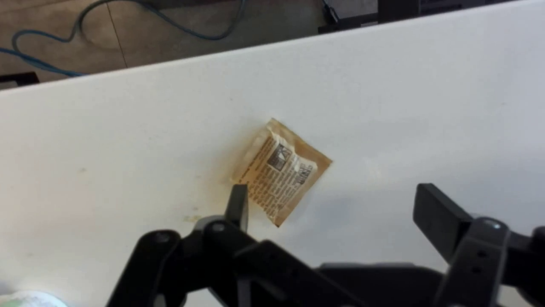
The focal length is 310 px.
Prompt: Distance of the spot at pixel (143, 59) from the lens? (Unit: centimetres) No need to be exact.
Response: 105 cm

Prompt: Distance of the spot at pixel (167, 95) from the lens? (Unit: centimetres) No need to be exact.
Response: 18 cm

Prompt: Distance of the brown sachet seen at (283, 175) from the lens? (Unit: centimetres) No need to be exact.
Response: 19 cm

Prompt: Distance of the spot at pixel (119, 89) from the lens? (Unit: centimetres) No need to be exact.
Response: 18 cm

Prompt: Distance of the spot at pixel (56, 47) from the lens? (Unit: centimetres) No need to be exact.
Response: 105 cm

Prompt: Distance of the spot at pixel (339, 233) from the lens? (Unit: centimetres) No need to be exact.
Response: 22 cm

